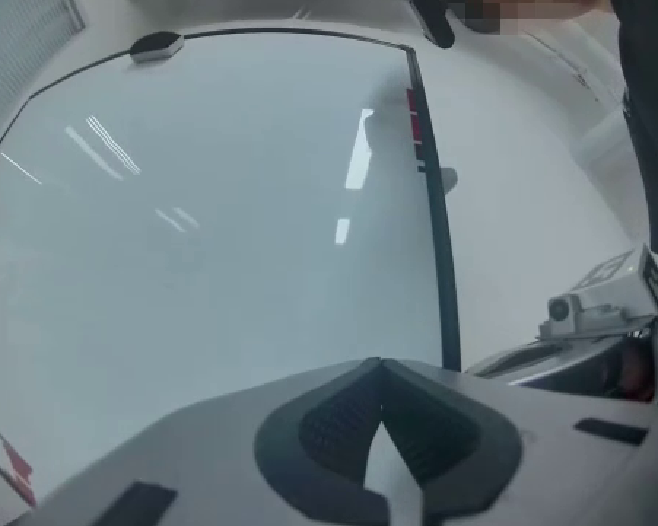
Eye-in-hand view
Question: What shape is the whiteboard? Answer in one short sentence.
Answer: The whiteboard looks rectangular, with its edges bent by the camera lens.

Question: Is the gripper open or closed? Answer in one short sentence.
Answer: The gripper is closed, with its fingertips touching.

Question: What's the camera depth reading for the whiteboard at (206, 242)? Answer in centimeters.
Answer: 20.5 cm.

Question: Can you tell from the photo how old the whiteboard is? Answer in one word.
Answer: Unknown

